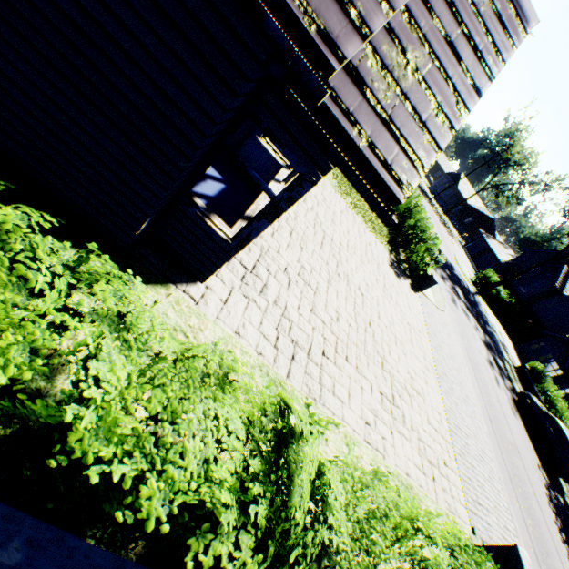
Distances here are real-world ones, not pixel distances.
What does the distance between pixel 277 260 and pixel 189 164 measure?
12.6ft

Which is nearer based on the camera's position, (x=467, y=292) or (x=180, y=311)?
(x=180, y=311)

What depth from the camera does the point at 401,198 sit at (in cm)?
284

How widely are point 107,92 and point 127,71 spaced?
0.33 metres

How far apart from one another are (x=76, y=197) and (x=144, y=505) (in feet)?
12.1

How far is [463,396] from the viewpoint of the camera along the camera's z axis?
11.5 m

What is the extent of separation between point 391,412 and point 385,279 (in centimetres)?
606

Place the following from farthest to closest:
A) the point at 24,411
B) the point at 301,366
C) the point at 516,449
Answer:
the point at 516,449 → the point at 301,366 → the point at 24,411

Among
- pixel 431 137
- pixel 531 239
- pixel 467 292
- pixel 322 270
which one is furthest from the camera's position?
pixel 531 239

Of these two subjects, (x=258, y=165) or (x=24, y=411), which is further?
(x=258, y=165)

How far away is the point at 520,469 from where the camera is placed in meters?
12.3

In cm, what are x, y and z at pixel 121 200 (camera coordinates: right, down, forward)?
(-201, -103, 359)

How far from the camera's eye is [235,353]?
468cm

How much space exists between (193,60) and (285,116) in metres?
1.01

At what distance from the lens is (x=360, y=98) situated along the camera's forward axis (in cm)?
264

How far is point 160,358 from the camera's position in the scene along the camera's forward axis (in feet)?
7.07

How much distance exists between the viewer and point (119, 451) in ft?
5.10

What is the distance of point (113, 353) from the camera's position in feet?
6.01

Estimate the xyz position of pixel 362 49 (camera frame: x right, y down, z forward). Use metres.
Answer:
(0.72, -2.15, 2.64)

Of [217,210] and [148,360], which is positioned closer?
[148,360]

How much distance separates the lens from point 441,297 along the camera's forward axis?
1747cm

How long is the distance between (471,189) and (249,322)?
247ft

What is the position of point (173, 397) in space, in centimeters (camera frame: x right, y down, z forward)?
(-78, 79, 205)
